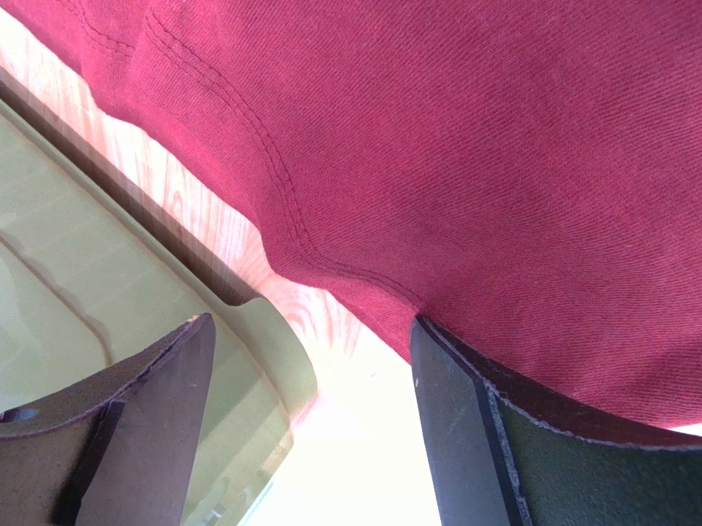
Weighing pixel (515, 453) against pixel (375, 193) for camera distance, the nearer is pixel (515, 453).
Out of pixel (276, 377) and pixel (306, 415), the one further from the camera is pixel (306, 415).
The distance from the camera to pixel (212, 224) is 8 in.
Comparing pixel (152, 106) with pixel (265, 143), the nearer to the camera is pixel (265, 143).
